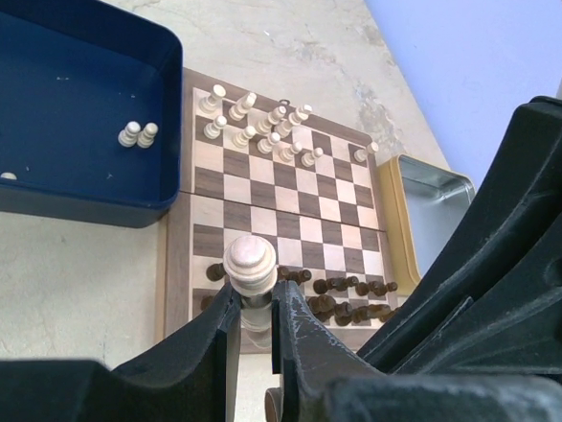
Q1. Find out if the point at (97, 43) is farther than 50 cm from the camera
A1. no

Q2. how much further is the point at (287, 40) than the point at (331, 238) from the cam
Answer in centimeters. Just the number.
A2. 12.2

Q3. i need the depth for the point at (254, 280)
Answer in centimeters. Just the number.
A3. 12.1

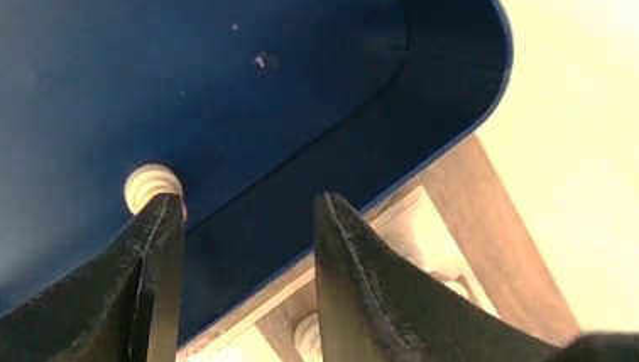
Q4. Find out if the point at (168, 296) is farther than 20 cm from the camera
A4. no

Q5. how much further is the point at (70, 5) than the point at (494, 344) from the cam
Answer in centimeters. Just the number.
A5. 11.5

Q6. i need the depth for the point at (540, 329)
Answer in centimeters. Just the number.
A6. 25.1

